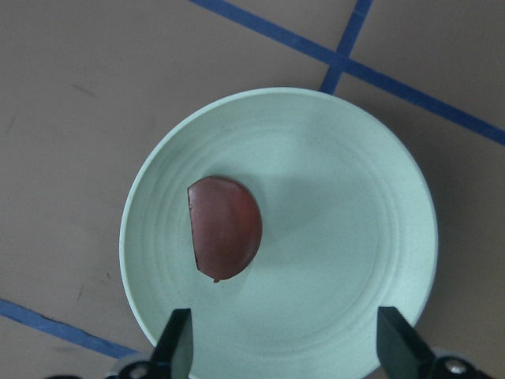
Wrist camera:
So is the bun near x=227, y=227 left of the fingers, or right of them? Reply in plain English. Easy: left.
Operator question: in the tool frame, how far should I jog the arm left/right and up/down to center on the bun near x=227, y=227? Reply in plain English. It's 2.9 cm to the left and 2.8 cm up.
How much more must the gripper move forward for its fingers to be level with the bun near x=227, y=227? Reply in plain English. Estimated 6.5 cm.
